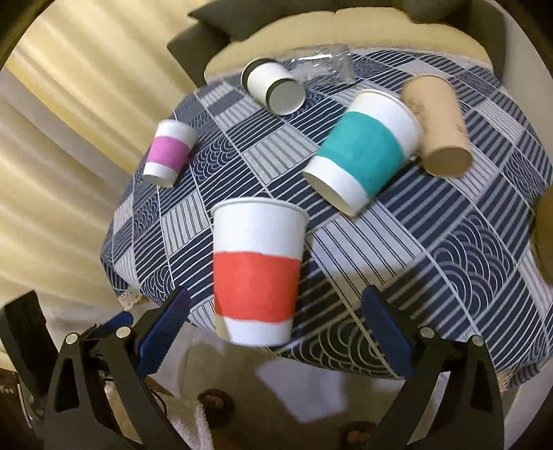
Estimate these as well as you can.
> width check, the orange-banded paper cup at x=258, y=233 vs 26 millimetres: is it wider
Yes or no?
Yes.
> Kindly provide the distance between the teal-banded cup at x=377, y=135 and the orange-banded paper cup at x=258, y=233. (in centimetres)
10.7 centimetres.
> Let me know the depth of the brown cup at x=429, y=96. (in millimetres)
121 millimetres.
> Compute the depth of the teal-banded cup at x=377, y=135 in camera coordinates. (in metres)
0.126 metres.
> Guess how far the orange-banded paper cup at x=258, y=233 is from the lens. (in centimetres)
12.6 centimetres.
